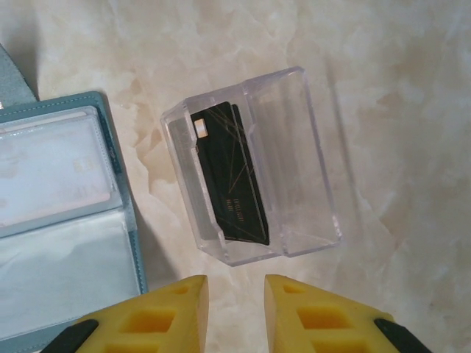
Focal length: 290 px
<question>Is the horizontal gap from the card holder located at (71, 260) to the left edge bigger than half the image width? Answer in JSON.</question>
<answer>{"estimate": "no"}</answer>
<question>The thin credit card located at (54, 172) is not as close as the black credit card located at (226, 163) to which side edge of the photo, right or left? Answer in JSON.</question>
<answer>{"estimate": "right"}</answer>
<question>Which way should a wrist camera swing, right or left, to re-center its view from the black credit card located at (226, 163) to the thin credit card located at (54, 172)? Answer in JSON.</question>
<answer>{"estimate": "left"}</answer>
<question>Sweeping sideways from the photo's centre, which direction gets you to the edge without ever passing the card holder located at (71, 260), right or left? Answer in JSON.</question>
<answer>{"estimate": "right"}</answer>
